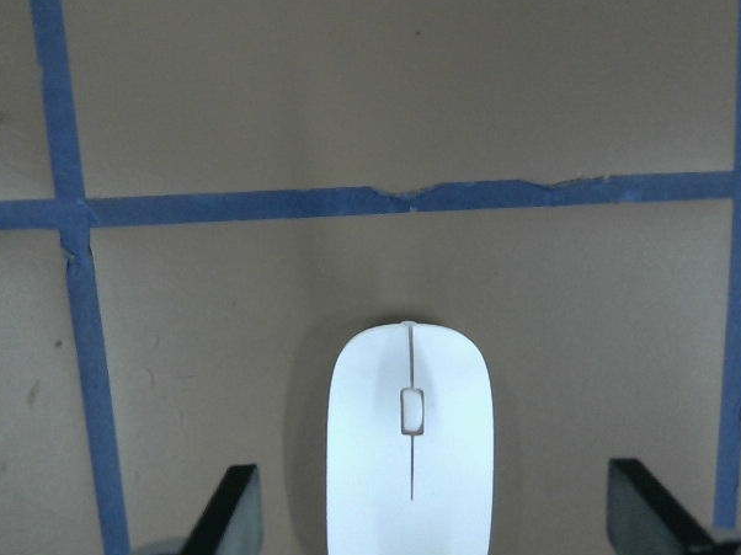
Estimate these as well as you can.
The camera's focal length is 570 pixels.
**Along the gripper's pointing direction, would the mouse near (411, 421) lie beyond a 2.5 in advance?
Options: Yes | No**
No

